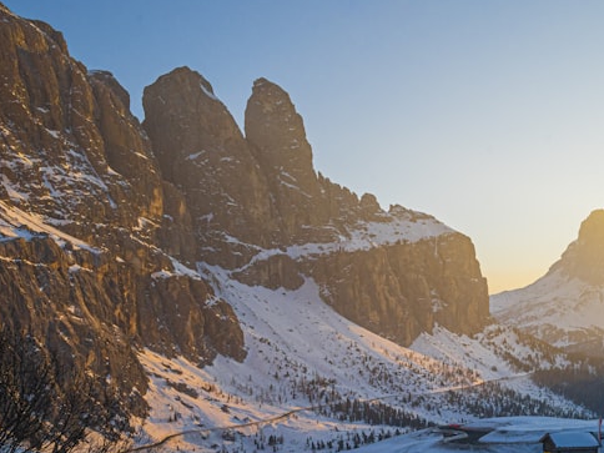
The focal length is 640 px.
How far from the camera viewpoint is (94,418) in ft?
38.9

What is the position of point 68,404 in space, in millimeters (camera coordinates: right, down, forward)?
(-4165, 3225, 11437)

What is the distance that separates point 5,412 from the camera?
31.5ft

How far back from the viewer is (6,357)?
415 inches

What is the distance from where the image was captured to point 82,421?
1124 cm

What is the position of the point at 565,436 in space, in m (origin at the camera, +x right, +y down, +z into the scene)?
(26.41, 21.02, 60.99)

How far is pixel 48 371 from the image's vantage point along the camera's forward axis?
33.4 feet

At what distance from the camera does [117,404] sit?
43.1 ft

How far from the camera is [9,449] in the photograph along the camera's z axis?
943 centimetres

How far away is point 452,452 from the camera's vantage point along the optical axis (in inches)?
2642

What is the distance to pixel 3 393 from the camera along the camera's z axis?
9611 millimetres

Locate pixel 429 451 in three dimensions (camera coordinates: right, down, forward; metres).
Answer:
(14.47, 25.39, 69.42)
